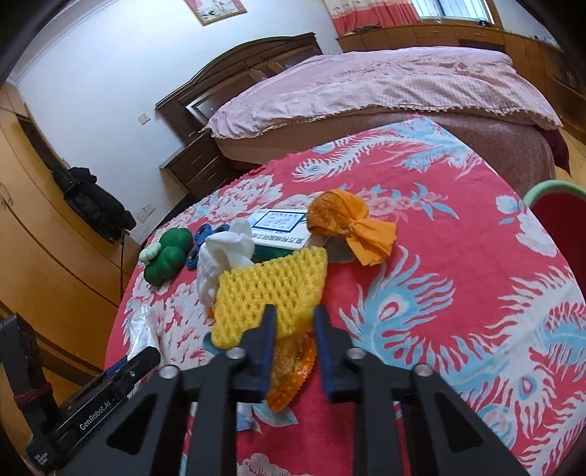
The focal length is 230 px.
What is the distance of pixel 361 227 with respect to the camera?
150mm

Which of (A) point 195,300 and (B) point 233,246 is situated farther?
(A) point 195,300

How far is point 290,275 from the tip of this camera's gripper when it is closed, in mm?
25

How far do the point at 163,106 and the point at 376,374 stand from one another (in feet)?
6.989

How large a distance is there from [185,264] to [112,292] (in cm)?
83.3

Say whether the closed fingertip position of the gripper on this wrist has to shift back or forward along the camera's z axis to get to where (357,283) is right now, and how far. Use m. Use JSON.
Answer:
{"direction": "forward", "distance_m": 0.022}

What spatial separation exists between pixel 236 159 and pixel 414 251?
159.3cm

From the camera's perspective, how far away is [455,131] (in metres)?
0.407

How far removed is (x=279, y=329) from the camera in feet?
0.386

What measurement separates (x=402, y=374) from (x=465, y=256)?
10.3cm

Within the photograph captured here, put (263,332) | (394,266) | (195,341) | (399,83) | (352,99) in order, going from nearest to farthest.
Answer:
1. (263,332)
2. (394,266)
3. (195,341)
4. (399,83)
5. (352,99)

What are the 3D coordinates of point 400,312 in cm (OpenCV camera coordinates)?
(6.6, 3.6, 12.5)

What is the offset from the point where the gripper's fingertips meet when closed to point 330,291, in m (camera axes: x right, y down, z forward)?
(0.025, -0.010, 0.028)

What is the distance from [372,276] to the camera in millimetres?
149

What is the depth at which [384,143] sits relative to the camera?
245mm

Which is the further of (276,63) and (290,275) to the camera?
(276,63)

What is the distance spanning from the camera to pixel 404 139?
0.764ft

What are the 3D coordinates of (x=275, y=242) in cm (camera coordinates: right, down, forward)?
(-1.4, -0.9, 17.2)

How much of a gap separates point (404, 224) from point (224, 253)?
0.142 metres

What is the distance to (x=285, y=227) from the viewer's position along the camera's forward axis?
0.599ft

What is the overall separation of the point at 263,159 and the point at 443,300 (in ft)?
4.315

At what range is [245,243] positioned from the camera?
16.8cm

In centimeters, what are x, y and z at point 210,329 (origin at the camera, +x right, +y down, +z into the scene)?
(-7.5, 6.8, 18.5)

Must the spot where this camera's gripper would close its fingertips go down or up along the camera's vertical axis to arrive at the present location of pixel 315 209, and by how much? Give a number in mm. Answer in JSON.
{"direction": "up", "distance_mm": 68}

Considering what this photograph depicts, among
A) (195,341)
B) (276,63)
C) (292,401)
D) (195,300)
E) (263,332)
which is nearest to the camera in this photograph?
(263,332)

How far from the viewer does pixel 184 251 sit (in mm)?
275

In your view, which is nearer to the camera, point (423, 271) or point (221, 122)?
point (423, 271)
